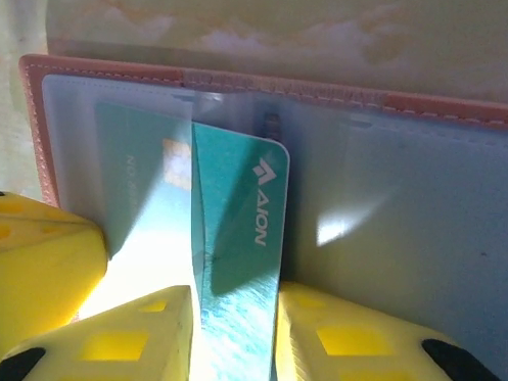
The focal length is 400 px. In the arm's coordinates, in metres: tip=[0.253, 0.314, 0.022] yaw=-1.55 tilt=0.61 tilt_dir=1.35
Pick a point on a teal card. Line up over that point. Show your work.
Teal card: at (195, 191)
Going straight down, the gripper lands at: (232, 302)
Gap right in the image: about -0.007 m
Gap up in the image: about 0.027 m
Image right, in the arm's axes = (cos(yaw), sin(yaw)) = (cos(-1.55), sin(-1.55)) = (0.021, -1.000)
Image up, in the arm's axes = (-sin(yaw), cos(yaw)) = (1.000, 0.021)
Move = gap right * image right + gap up * image up = -0.007 * (0.021, -1.000) + 0.027 * (1.000, 0.021) = (0.027, 0.008) m
Goal = tip + move = (0.253, 0.314) + (0.027, 0.008) = (0.280, 0.322) m
Length of the move = sqrt(0.027^2 + 0.008^2) = 0.028 m
Lined up before the move (within 0.02 m)? 0.028 >= 0.02, so no
